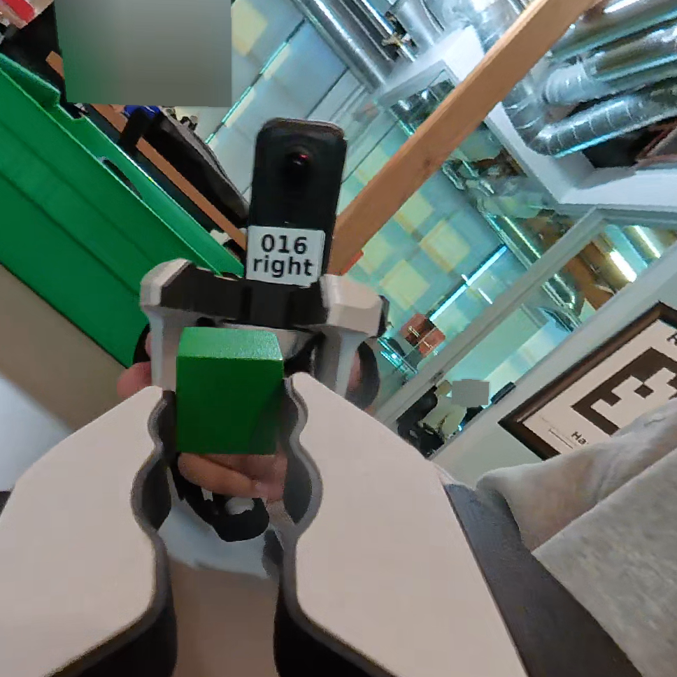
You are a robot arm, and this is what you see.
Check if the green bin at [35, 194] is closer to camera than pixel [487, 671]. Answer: No.
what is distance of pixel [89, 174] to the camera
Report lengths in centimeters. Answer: 36.8 cm.
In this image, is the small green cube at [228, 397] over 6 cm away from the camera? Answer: Yes.
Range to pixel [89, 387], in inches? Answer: 13.2 in.
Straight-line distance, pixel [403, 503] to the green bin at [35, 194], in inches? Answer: 14.7 in.
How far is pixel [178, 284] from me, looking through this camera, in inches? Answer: 6.9 in.
